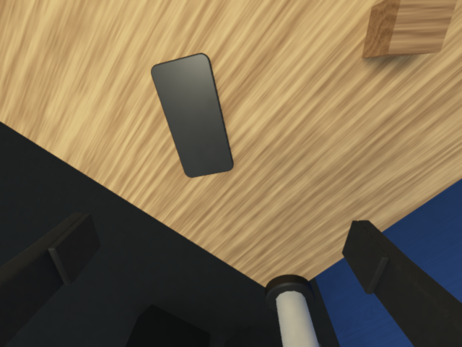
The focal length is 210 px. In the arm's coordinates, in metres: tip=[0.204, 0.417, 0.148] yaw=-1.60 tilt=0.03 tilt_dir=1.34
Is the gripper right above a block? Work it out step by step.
Block: pixel (407, 27)
Spot straight below the gripper: (234, 126)
Error right in the picture ~ 0.151 m
Error up in the picture ~ 0.100 m
Picture right, in the arm's axes = (cos(yaw), sin(yaw)) = (cos(-1.60), sin(-1.60)) = (-0.029, -1.000)
Picture up, in the arm's axes = (-sin(yaw), cos(yaw)) = (1.000, -0.029)
Move = error right * picture right + error up * picture up = 0.151 * (-0.029, -1.000) + 0.100 * (1.000, -0.029) = (0.096, -0.154) m
New position = tip + move = (0.204, 0.417) + (0.096, -0.154) = (0.300, 0.263) m
Distance to move = sqrt(0.096**2 + (-0.154)**2) = 0.181 m
Lined up (within 0.02 m)? 0.181 >= 0.02, so no
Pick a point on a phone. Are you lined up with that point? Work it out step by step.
Phone: pixel (193, 114)
Spot straight below the gripper: (234, 126)
Error right in the picture ~ -0.051 m
Error up in the picture ~ 0.015 m
Picture right, in the arm's axes = (cos(yaw), sin(yaw)) = (cos(-1.60), sin(-1.60)) = (-0.029, -1.000)
Picture up, in the arm's axes = (-sin(yaw), cos(yaw)) = (1.000, -0.029)
Move = error right * picture right + error up * picture up = -0.051 * (-0.029, -1.000) + 0.015 * (1.000, -0.029) = (0.016, 0.051) m
New position = tip + move = (0.204, 0.417) + (0.016, 0.051) = (0.220, 0.468) m
Distance to move = sqrt(0.016**2 + 0.051**2) = 0.053 m
Lined up (within 0.02 m)? 0.053 >= 0.02, so no
